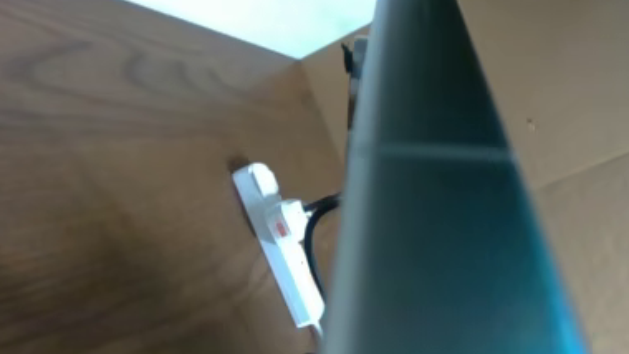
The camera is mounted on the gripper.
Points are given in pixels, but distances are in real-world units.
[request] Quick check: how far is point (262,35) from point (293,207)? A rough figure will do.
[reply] 375 millimetres.
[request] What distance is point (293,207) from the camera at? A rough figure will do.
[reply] 639 millimetres.
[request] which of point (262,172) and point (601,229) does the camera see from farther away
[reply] Point (601,229).
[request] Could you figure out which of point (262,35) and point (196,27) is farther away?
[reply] Point (262,35).
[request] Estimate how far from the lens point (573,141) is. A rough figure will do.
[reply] 898 millimetres.
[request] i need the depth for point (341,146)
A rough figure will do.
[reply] 1087 millimetres.
